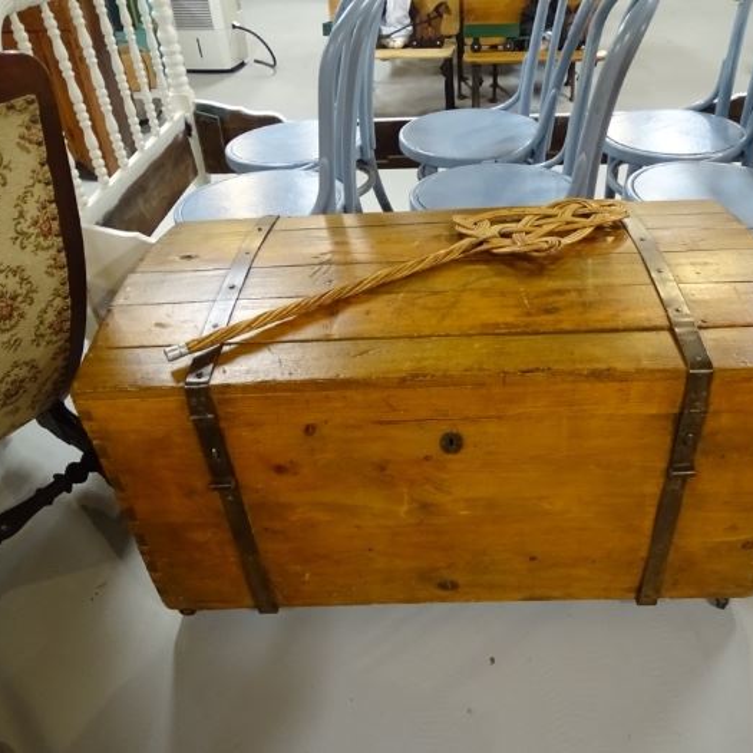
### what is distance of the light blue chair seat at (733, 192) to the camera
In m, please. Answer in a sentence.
From the viewpoint of this photo, the light blue chair seat at (733, 192) is 1.650 metres away.

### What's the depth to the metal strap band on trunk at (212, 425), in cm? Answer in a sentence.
The estimated depth of the metal strap band on trunk at (212, 425) from the camera is 111.6 centimetres.

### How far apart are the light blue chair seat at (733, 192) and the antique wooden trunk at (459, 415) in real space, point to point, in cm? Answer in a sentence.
The segment joining the light blue chair seat at (733, 192) and the antique wooden trunk at (459, 415) has a length of 85.4 centimetres.

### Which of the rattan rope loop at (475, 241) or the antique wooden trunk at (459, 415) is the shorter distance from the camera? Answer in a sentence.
Of the rattan rope loop at (475, 241) and the antique wooden trunk at (459, 415), the one in front from the camera's view is the antique wooden trunk.

